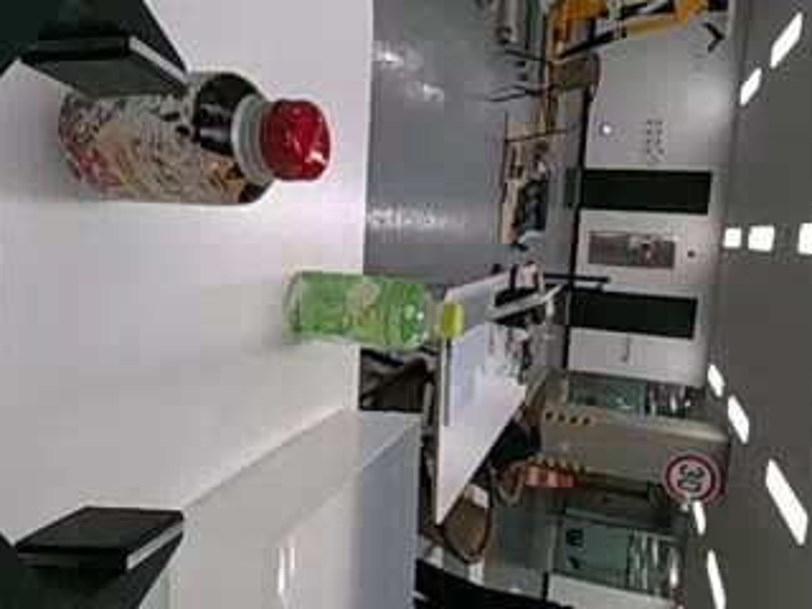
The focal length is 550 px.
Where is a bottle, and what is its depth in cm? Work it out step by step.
Pixel: (199, 148)
Edges: (59, 139), (328, 139)
Span in the image = 328 - 59 = 269 px
Actual span ≈ 13.2 cm
Distance = focal length × actual span / span in the image = 550 × 13.2 / 269 = 27.0 cm
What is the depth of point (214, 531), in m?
0.35
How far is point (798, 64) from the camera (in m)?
6.07
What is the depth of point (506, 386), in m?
2.00
